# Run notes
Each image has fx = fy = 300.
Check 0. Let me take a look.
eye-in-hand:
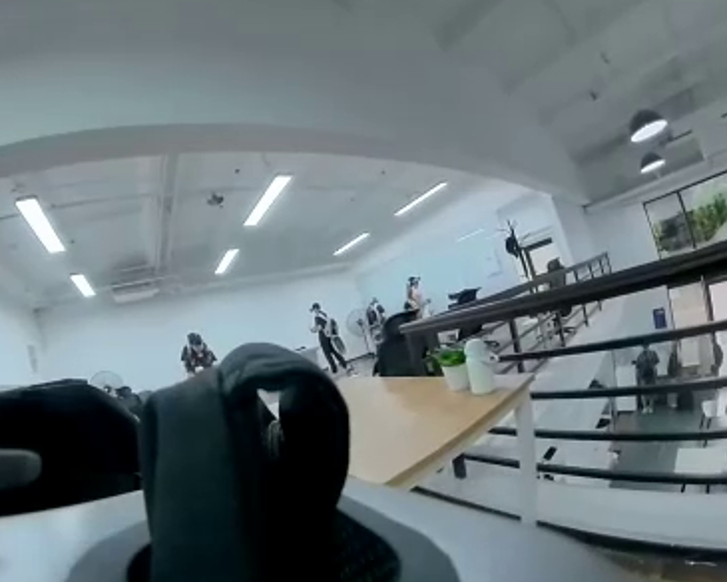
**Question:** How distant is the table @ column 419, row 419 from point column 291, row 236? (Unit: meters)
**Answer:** around 5.46 m

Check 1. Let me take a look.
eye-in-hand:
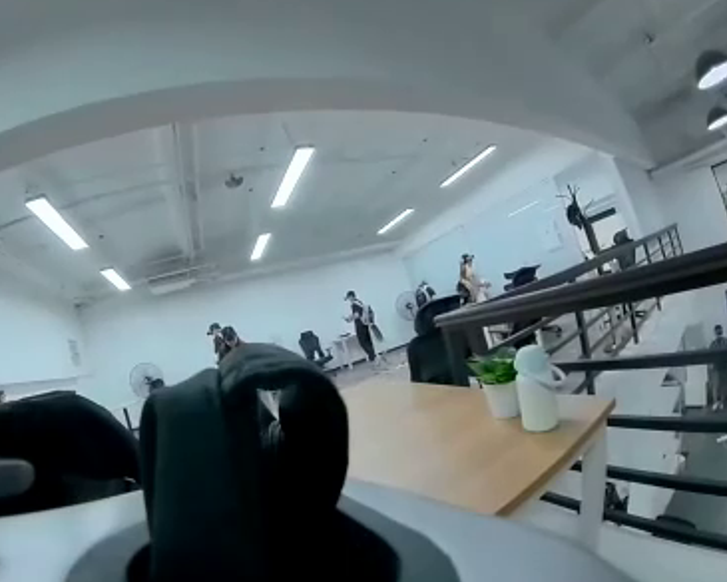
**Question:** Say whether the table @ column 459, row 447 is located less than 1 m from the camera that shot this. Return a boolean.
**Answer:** true

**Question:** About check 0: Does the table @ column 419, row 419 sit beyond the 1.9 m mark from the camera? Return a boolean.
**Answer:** false

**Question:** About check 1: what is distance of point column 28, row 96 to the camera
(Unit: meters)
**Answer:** around 0.61 m

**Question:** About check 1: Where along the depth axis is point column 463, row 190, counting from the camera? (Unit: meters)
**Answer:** around 6.31 m

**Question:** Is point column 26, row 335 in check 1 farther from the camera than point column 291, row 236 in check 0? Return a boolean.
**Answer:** false

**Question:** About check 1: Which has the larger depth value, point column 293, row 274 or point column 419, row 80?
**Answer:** point column 293, row 274

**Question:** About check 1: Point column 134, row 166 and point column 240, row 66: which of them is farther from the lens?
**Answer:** point column 134, row 166

